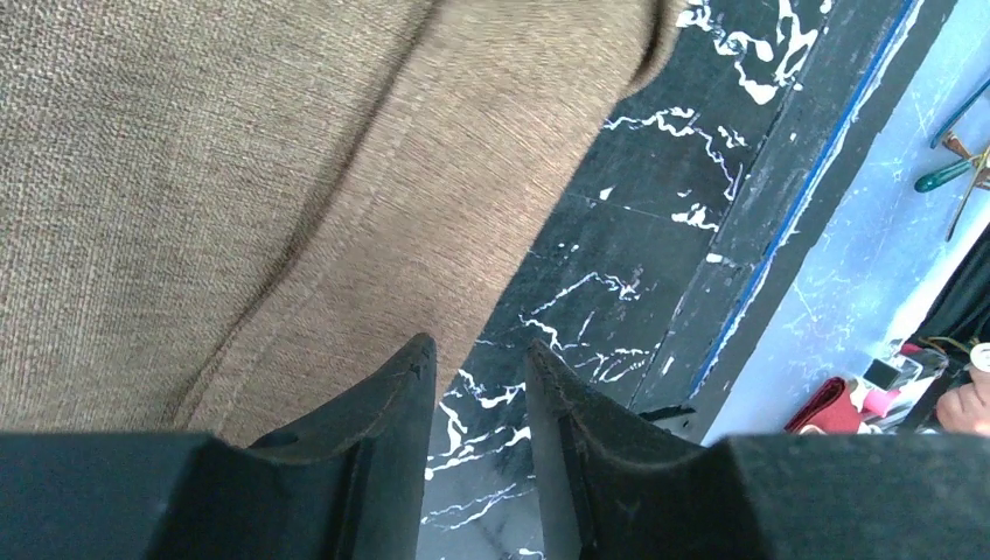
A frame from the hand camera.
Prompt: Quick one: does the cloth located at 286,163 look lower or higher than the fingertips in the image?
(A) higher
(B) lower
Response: (A)

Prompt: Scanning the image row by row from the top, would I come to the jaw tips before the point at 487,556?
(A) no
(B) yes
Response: (B)

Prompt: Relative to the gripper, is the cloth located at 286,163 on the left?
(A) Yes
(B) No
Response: (A)

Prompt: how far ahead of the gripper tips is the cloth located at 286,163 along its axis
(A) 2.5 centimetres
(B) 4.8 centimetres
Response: (A)

